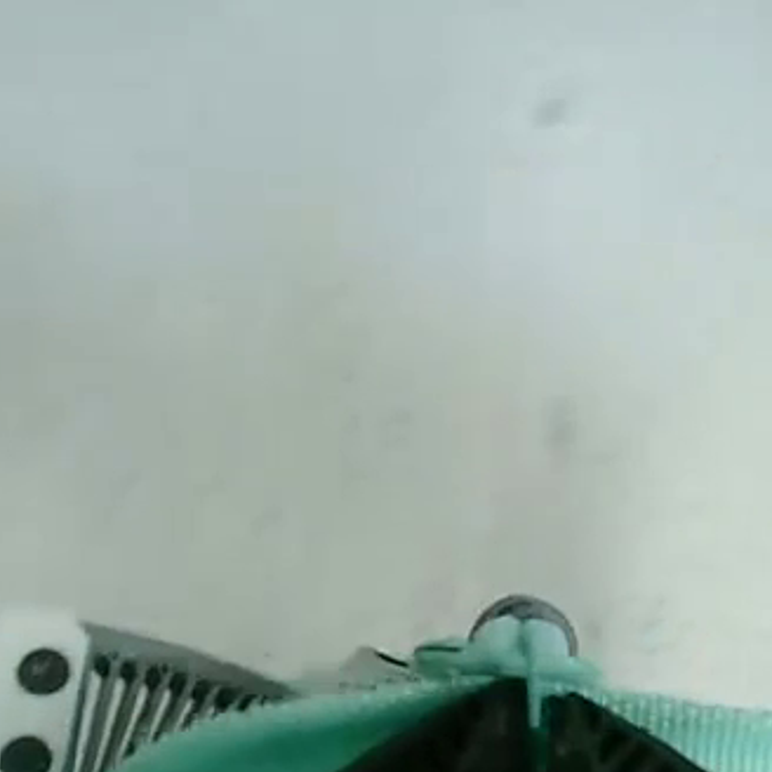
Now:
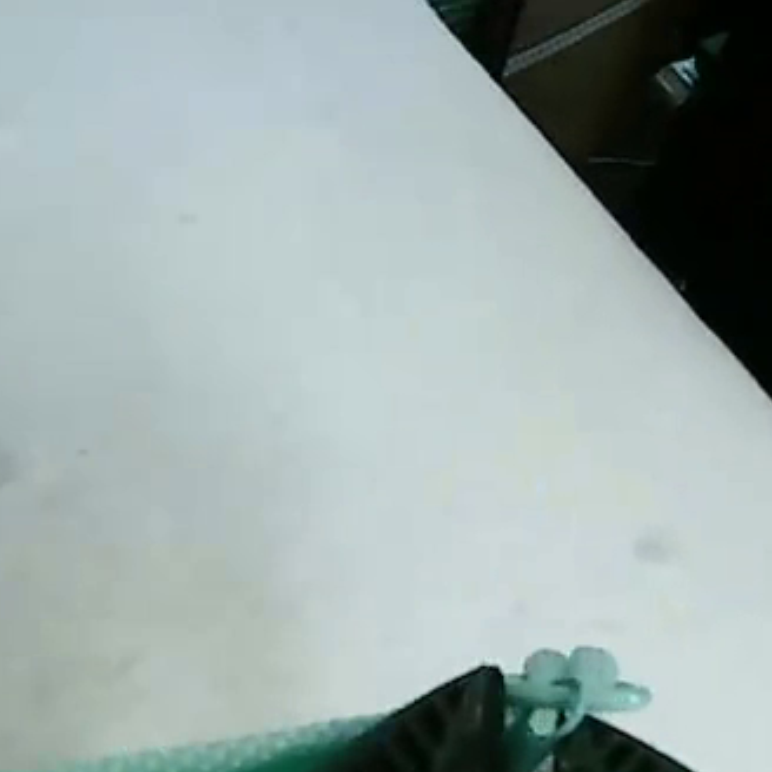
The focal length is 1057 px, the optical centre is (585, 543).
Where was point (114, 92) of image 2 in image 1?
[758, 137]
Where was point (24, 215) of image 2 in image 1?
[678, 242]
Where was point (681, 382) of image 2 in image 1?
out of view
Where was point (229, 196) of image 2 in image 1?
out of view
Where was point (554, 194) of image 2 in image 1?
out of view
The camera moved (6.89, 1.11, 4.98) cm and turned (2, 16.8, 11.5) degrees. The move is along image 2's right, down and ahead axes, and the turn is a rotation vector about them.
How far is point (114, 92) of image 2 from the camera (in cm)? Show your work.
Same point in image 1: (758, 137)
Lens distortion: small
With the camera's turn undone = (758, 137) rotated by (-2, -16.8, -11.5) degrees = (367, 181)
Parallax in x = 367 − 114 = 253 px
Pixels from centre = 367 − 585 = -218 px
Depth = (focal length × move right − pixels from centre × move ahead) ÷ parallax = (1057 × 6.89 − (-218) × 4.98) ÷ 253 = (7282.73 − (-1085.64)) ÷ 253 = 8368.37 ÷ 253 = 33.1 cm
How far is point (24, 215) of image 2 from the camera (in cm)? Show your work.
Same point in image 1: (678, 242)
Lens distortion: small
With the camera's turn undone = (678, 242) rotated by (-2, -16.8, -11.5) degrees = (307, 293)
Parallax in x = 307 − 24 = 283 px
Pixels from centre = 307 − 585 = -278 px
Depth = (focal length × move right − pixels from centre × move ahead) ÷ parallax = (1057 × 6.89 − (-278) × 4.98) ÷ 283 = (7282.73 − (-1384.44)) ÷ 283 = 8667.17 ÷ 283 = 30.6 cm
